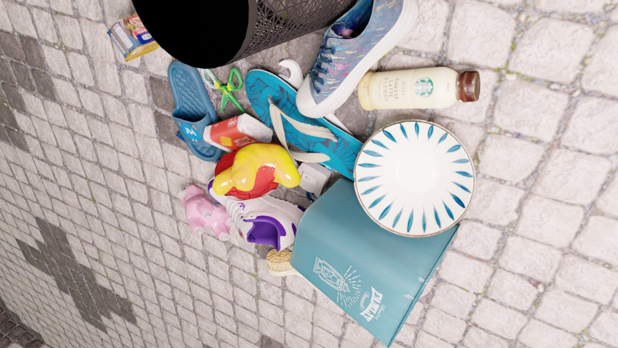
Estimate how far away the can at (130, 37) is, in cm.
79.4
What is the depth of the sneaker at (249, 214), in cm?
92.0
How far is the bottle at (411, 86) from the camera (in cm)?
62.0
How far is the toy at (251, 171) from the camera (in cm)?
81.7
